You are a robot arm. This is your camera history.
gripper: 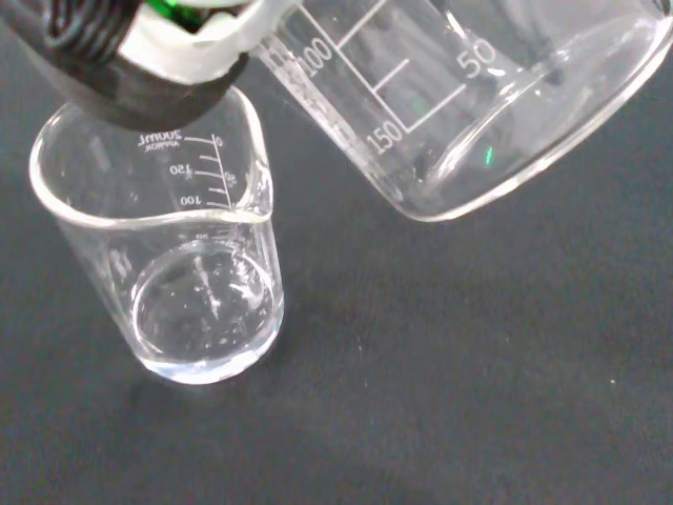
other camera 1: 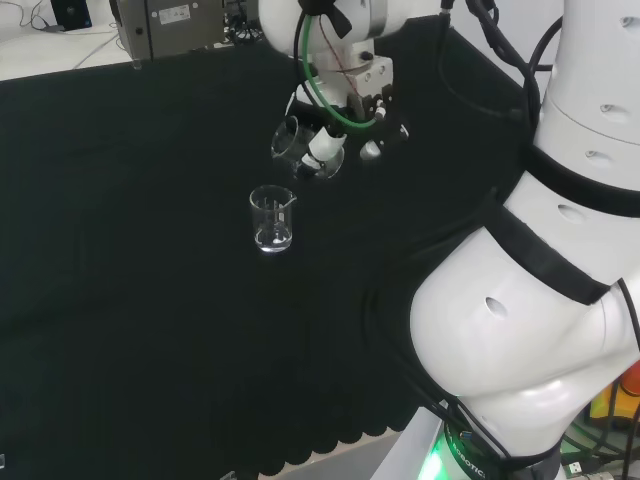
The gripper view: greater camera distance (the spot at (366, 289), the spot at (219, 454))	spot at (366, 289)
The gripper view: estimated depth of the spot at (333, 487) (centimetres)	22.7
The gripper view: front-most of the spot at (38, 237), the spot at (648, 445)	spot at (648, 445)
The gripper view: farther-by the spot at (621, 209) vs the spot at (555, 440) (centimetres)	6.6
